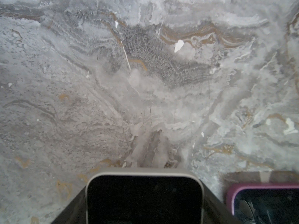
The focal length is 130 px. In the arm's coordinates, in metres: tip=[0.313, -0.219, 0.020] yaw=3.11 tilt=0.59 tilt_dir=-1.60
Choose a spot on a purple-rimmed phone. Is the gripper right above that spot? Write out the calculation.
Purple-rimmed phone: pixel (278, 201)
Where the gripper would land: (142, 182)
Offset right in the picture ≈ 0.103 m
Offset up in the picture ≈ -0.011 m
Picture right, in the arm's axes = (cos(yaw), sin(yaw)) = (cos(3.11), sin(3.11)) = (-1.000, 0.032)
Picture up, in the arm's axes = (-sin(yaw), cos(yaw)) = (-0.032, -1.000)
Move = offset right × picture right + offset up × picture up = 0.103 × (-1.000, 0.032) + (-0.011) × (-0.032, -1.000) = (-0.103, 0.014) m
Goal = tip + move = (0.313, -0.219) + (-0.103, 0.014) = (0.210, -0.205) m
Length of the move = √((-0.103)² + 0.014²) = 0.104 m
Lined up (within 0.02 m)? 0.104 ≥ 0.02, so no
